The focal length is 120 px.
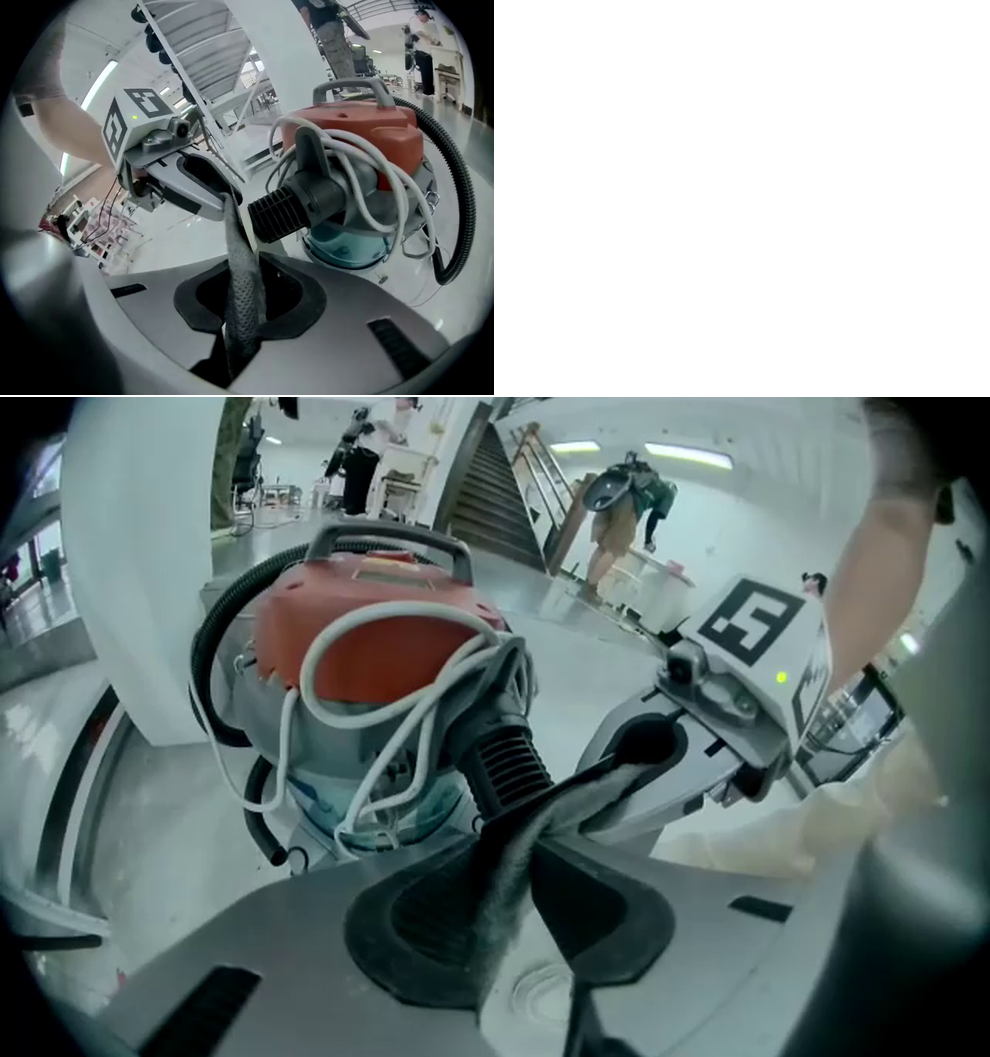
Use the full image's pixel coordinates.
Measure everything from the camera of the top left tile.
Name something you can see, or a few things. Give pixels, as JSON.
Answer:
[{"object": "narrow grey fabric strip", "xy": [243, 284]}, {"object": "red canister vacuum cleaner", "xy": [356, 139]}]

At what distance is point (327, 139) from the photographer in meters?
0.08

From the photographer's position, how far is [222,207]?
0.11m

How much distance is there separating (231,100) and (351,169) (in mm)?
825

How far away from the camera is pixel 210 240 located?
0.66 m

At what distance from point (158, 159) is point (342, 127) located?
187mm

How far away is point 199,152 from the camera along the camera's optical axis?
151mm

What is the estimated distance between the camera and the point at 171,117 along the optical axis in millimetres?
121

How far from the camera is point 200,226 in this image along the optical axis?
0.79m

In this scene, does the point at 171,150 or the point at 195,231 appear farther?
the point at 195,231

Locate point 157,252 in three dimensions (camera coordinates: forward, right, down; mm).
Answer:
(786, -816, 474)

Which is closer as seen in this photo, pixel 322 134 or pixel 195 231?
pixel 322 134

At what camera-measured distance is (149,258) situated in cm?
76.9

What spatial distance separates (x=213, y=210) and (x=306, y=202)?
0.288 feet

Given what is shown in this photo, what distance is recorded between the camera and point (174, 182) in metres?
0.10

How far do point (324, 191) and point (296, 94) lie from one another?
0.64 metres

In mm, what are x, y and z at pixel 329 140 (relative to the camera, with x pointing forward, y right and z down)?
(83, 67, -48)

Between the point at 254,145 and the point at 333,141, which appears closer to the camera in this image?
the point at 333,141
